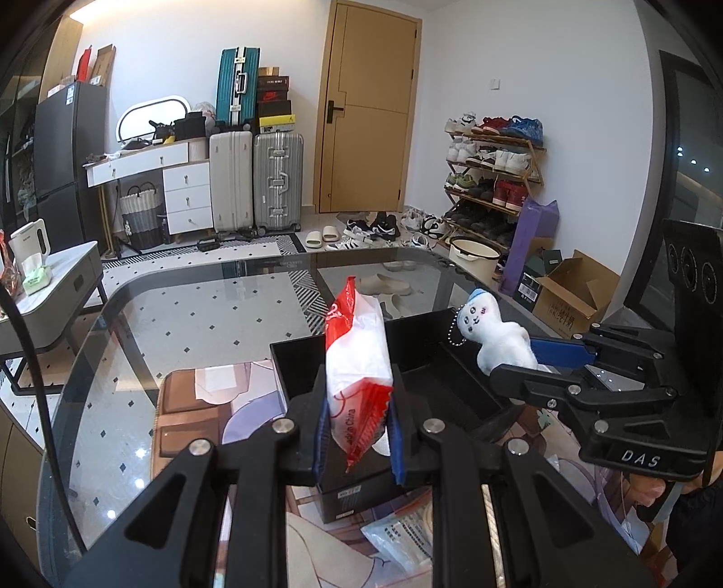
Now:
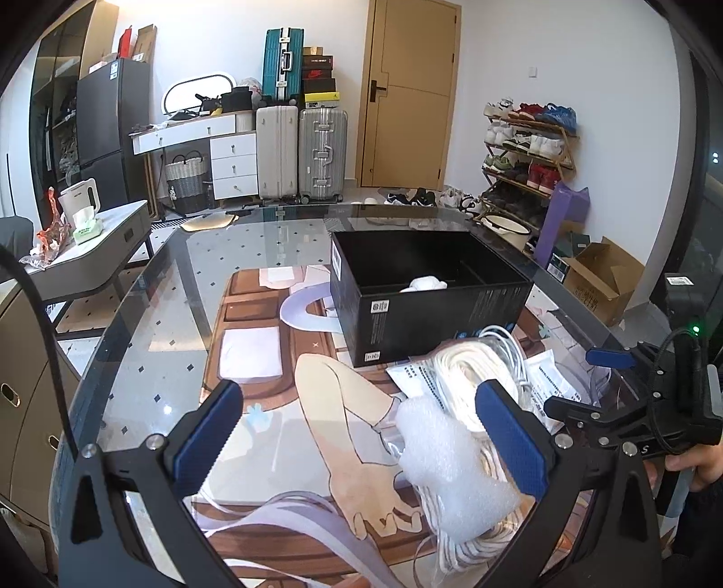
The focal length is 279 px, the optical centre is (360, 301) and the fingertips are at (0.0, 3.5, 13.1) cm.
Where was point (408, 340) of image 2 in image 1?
[386, 489]
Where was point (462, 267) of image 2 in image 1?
[439, 349]
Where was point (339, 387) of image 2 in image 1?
[309, 555]
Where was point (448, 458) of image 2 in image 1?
out of view
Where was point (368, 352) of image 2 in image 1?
[339, 514]
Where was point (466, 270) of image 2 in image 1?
[447, 354]
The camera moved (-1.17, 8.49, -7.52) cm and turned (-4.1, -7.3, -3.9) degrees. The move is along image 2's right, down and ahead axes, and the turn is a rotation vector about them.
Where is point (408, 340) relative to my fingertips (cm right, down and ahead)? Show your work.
In image 1: (386, 489)
Lens distortion: too large to triangulate
Depth by eye ≈ 22.8 cm
Right of the camera = (x - centre x) × depth / focal length = (408 - 360) × 22.8 / 279 = 3.9 cm
Down from the camera = (y - centre y) × depth / focal length = (340 - 301) × 22.8 / 279 = 3.2 cm
From the fingertips = (right, down, depth) - fingertips = (3.9, 3.2, 22.8) - (0.0, 3.5, 13.1) = (3.9, -0.3, 9.7) cm
Would closing now pinch that exact spot? no
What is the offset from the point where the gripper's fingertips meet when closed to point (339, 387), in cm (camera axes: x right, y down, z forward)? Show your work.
In image 1: (309, 555)
Lens distortion: too large to triangulate
Depth by eye ≈ 21.4 cm
Right of the camera ≈ -1.7 cm
Down from the camera ≈ 6.9 cm
From the fingertips = (right, down, depth) - fingertips = (-1.7, 6.9, 21.4) - (0.0, 3.5, 13.1) = (-1.7, 3.4, 8.3) cm
Would closing now pinch that exact spot? no
